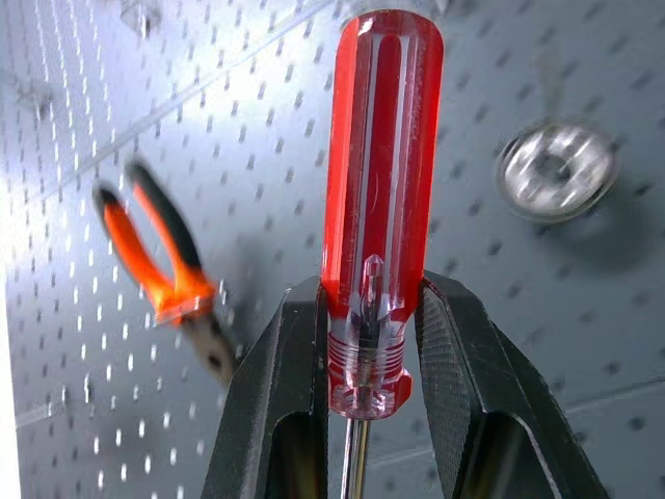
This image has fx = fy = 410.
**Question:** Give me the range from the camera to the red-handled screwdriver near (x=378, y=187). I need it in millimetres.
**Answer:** 88

